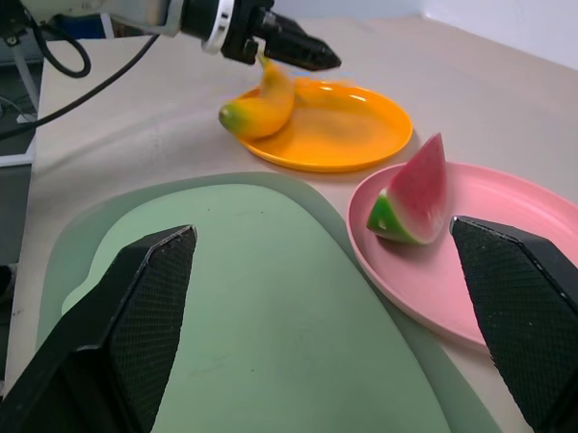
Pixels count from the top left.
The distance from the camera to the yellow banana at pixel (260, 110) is 362 millimetres.
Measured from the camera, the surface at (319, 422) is 185 millimetres away.
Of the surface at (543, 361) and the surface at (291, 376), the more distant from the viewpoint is the surface at (291, 376).
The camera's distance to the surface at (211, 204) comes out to 308 millimetres.
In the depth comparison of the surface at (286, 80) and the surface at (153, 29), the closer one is the surface at (153, 29).
